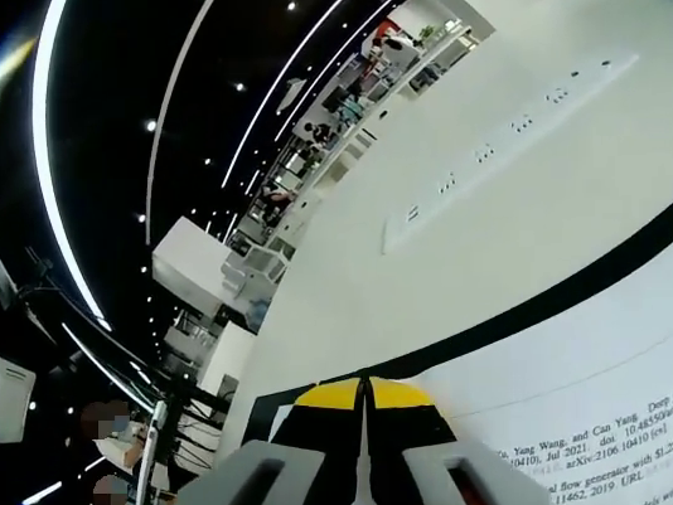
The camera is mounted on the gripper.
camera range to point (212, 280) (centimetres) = 402
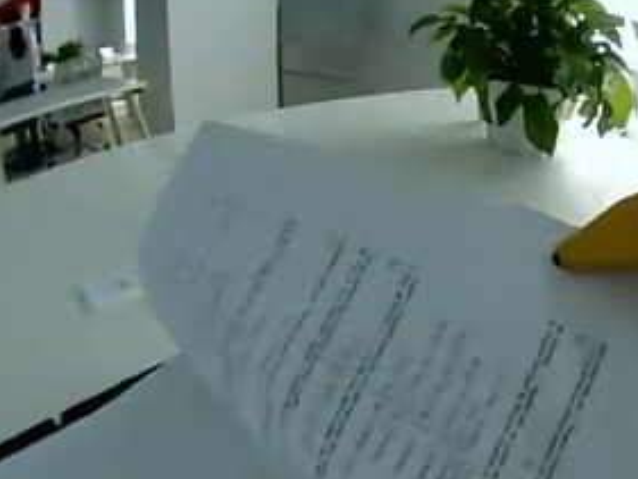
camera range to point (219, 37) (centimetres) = 266
